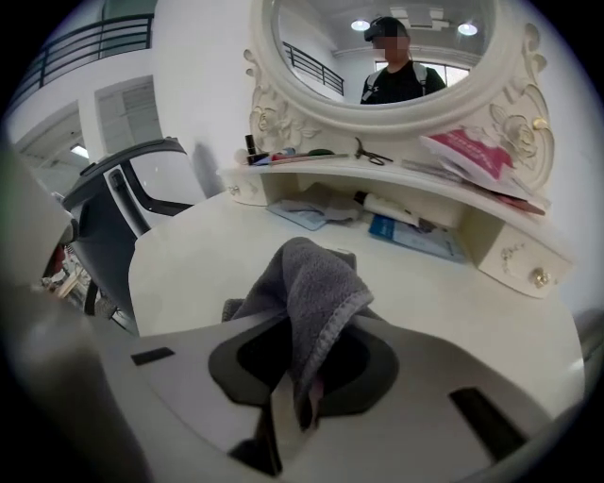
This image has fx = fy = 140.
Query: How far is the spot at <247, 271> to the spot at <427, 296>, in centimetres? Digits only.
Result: 19.9
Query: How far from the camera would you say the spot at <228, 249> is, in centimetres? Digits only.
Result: 20.4
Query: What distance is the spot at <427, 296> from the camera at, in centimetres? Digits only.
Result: 11.1
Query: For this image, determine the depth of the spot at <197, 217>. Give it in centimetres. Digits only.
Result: 32.6
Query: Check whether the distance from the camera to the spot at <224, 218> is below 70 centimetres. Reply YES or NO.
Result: YES.
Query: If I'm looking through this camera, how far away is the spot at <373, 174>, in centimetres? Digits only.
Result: 15.1
